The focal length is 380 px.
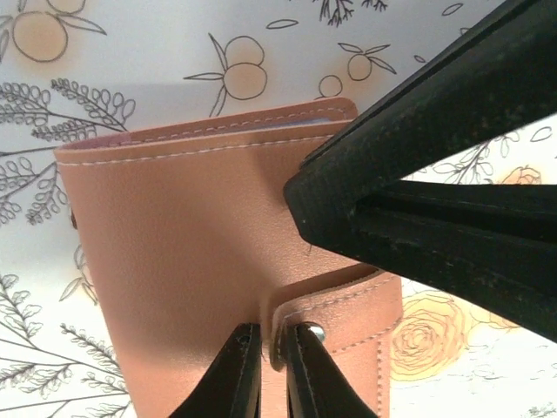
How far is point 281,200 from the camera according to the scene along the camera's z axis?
8.8 cm

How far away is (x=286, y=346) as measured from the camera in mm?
84

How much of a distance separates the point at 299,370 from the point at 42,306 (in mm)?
77

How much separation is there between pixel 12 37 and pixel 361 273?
9.9 centimetres

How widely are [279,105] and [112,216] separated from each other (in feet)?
0.16

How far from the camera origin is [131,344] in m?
0.09

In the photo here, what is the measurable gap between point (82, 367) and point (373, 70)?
12.0cm

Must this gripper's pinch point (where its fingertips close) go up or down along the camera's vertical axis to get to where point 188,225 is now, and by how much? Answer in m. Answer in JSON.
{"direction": "up", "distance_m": 0.030}

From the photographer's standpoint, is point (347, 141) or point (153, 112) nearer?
point (347, 141)

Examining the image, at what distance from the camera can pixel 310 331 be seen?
8.5 cm

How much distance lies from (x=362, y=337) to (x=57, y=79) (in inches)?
3.88

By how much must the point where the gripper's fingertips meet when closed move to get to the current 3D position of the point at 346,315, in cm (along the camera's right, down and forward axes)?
(1.8, -0.7, 0.1)

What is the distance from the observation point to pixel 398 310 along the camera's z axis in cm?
10.1

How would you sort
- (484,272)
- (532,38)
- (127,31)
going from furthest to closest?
(127,31) → (484,272) → (532,38)

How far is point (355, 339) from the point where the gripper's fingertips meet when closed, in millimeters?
21

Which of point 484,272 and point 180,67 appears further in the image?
point 180,67

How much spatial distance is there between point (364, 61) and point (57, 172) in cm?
8.3

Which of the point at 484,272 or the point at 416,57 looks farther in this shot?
the point at 416,57

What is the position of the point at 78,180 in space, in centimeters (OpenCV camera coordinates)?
(-4.2, -0.6, 7.8)

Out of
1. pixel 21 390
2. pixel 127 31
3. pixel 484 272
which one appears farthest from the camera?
pixel 21 390

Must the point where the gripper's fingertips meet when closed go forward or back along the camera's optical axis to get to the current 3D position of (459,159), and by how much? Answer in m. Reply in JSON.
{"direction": "forward", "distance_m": 0.018}

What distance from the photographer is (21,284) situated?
0.328 ft

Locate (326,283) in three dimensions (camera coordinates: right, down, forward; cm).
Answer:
(1.2, 1.9, 9.6)

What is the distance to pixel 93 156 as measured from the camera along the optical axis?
0.08 metres

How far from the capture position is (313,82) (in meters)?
0.10

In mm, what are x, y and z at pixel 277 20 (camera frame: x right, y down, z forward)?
(0, -46, 91)

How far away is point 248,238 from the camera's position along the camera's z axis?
88mm
